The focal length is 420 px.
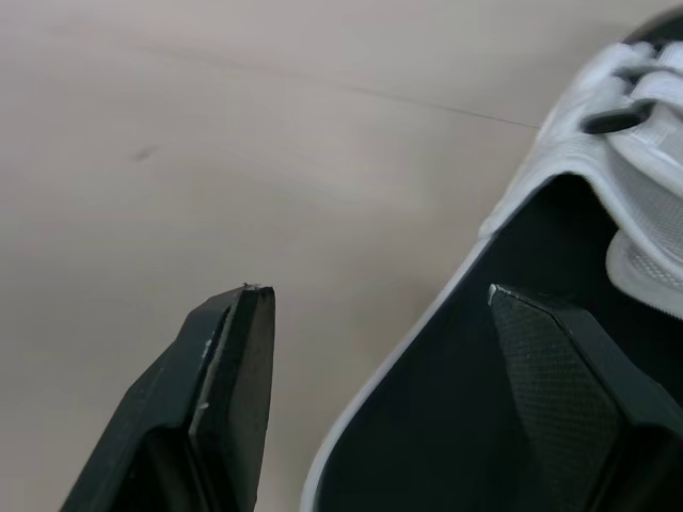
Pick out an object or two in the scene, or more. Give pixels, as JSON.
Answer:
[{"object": "insole", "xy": [469, 395]}]

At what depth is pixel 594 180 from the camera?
0.123 meters

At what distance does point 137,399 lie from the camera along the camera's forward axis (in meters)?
0.060

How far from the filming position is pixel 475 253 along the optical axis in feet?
0.430

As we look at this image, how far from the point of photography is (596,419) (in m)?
0.062

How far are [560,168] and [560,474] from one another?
0.091 metres

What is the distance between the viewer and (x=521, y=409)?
87 mm

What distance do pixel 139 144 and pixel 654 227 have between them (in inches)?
7.69

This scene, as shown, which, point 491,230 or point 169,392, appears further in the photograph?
point 491,230

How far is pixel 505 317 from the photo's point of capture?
9.5cm

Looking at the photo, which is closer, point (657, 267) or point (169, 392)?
point (169, 392)

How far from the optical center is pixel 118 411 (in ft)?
0.197

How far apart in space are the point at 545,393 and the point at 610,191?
0.075 meters

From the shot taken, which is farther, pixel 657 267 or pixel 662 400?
pixel 657 267

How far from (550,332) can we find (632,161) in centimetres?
7.7

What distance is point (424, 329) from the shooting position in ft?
0.370

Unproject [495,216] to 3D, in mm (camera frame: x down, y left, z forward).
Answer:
(-12, -49, 132)

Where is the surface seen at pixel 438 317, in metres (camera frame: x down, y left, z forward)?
(0.017, -0.027, 0.116)
